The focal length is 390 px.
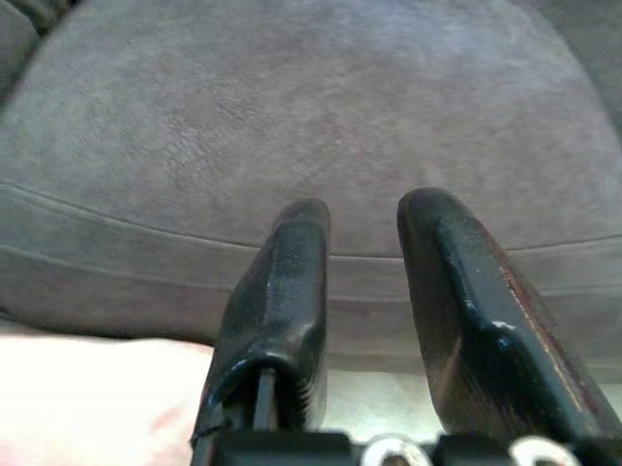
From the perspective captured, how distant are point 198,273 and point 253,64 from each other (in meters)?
0.152

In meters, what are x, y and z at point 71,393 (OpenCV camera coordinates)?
(-0.166, 0.119, 0.267)

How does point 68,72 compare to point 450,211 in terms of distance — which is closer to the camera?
point 450,211

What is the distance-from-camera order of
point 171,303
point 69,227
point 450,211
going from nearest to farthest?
point 450,211, point 69,227, point 171,303

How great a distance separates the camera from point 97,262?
0.256 metres

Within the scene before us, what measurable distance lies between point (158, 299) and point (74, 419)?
0.314 feet

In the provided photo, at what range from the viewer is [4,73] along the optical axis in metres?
0.246

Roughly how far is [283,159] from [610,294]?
10.67 inches

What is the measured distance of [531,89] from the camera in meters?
0.317

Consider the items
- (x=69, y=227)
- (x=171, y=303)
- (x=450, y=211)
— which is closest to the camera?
(x=450, y=211)

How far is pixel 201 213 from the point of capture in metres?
0.248

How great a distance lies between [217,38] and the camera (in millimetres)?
292

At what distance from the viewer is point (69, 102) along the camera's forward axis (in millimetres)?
253

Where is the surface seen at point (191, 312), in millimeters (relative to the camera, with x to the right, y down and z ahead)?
(-89, 67, 290)

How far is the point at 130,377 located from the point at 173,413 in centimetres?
3.9

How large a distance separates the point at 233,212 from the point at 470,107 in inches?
7.50

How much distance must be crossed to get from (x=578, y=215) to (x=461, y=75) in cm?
13.7

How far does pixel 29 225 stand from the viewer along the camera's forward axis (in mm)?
241

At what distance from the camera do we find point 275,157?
0.833 feet

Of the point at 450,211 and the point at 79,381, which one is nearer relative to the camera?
the point at 450,211

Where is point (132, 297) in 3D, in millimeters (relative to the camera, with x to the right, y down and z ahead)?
(-127, 54, 277)

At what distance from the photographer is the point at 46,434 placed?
10.15 inches
